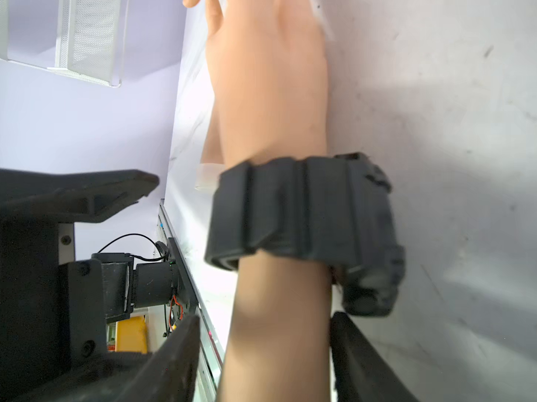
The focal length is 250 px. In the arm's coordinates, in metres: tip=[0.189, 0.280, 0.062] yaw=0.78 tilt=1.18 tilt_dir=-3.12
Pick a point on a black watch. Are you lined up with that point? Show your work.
Black watch: at (304, 214)
Spot straight below the gripper: (263, 327)
Error right in the image ≈ 0.028 m
Error up in the image ≈ 0.038 m
Image right, in the arm's axes = (cos(yaw), sin(yaw)) = (cos(0.78), sin(0.78)) = (0.711, 0.703)
Image up, in the arm's axes = (-sin(yaw), cos(yaw)) = (-0.703, 0.711)
Move = error right * image right + error up * image up = 0.028 * (0.711, 0.703) + 0.038 * (-0.703, 0.711) = (-0.007, 0.047) m
Target = tip + move = (0.189, 0.280) + (-0.007, 0.047) = (0.182, 0.327) m
Length of the move = sqrt((-0.007)^2 + 0.047^2) = 0.048 m
Lined up (within 0.02 m)? 0.048 >= 0.02, so no
